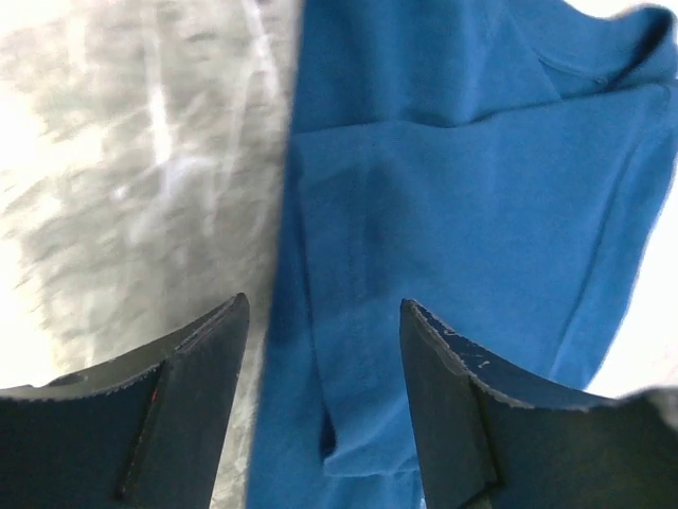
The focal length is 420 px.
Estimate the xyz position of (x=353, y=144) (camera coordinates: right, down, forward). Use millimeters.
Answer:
(5, -38, 142)

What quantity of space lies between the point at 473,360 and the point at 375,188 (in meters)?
0.079

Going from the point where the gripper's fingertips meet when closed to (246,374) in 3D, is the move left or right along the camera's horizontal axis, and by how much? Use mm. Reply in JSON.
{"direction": "left", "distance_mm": 29}

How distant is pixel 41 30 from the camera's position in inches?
4.02

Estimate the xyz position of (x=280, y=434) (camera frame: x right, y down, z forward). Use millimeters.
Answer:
(-24, 73, 170)

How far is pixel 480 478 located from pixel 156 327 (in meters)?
0.111

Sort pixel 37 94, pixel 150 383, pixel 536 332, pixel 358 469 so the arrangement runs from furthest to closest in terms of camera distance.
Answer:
pixel 536 332 > pixel 358 469 > pixel 37 94 > pixel 150 383

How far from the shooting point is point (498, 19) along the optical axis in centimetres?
15.5

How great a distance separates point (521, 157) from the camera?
18.4 cm

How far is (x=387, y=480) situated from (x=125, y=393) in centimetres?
18.0

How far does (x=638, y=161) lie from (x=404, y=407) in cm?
19.0

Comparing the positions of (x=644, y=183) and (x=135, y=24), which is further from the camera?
(x=644, y=183)

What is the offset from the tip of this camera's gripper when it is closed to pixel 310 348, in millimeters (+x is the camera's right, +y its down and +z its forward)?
(-5, 18, 14)

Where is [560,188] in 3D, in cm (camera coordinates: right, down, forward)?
(11.1, -3.4, 20.4)

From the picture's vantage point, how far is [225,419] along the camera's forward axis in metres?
0.126

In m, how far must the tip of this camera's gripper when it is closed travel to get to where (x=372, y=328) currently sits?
0.029

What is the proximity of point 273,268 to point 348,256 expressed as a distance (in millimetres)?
28

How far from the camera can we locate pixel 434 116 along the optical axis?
0.153 metres

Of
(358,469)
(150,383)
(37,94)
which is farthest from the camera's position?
(358,469)

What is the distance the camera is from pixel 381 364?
0.572 ft

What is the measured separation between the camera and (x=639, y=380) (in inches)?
14.08

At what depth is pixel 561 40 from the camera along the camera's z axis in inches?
7.01

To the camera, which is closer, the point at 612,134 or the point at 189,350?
the point at 189,350

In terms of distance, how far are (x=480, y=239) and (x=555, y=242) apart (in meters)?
0.058

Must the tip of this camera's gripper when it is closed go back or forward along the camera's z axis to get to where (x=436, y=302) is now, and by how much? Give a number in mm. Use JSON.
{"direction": "forward", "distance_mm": 32}

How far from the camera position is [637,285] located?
0.985ft
